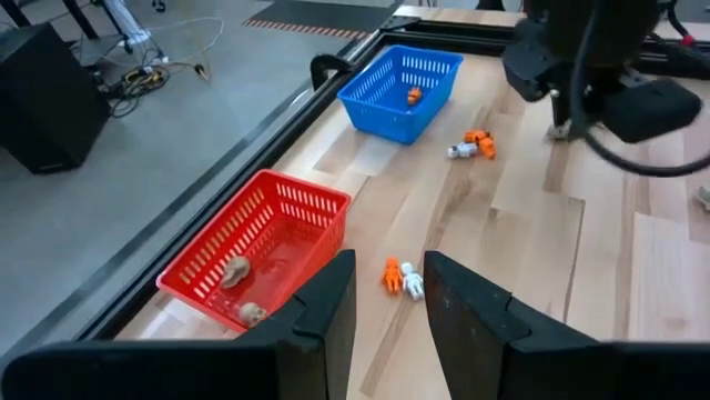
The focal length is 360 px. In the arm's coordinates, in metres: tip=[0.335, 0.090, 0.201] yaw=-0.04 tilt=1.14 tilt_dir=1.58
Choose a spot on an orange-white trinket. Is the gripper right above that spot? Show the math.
Orange-white trinket: pixel (392, 276)
Spot straight below the gripper: below the picture
Error right in the picture ≈ 0.000 m
Error up in the picture ≈ 0.124 m
Picture right, in the arm's axes = (cos(yaw), sin(yaw)) = (cos(-0.04), sin(-0.04)) = (0.999, -0.040)
Picture up, in the arm's axes = (-sin(yaw), cos(yaw)) = (0.040, 0.999)
Move = error right · picture right + error up · picture up = 0.000 · (0.999, -0.040) + 0.124 · (0.040, 0.999) = (0.005, 0.124) m
Target = tip + move = (0.335, 0.090) + (0.005, 0.124) = (0.340, 0.214) m
Length of the move = √(0.005² + 0.124²) = 0.124 m
Lined up (within 0.02 m)? 0.124 ≥ 0.02, so no
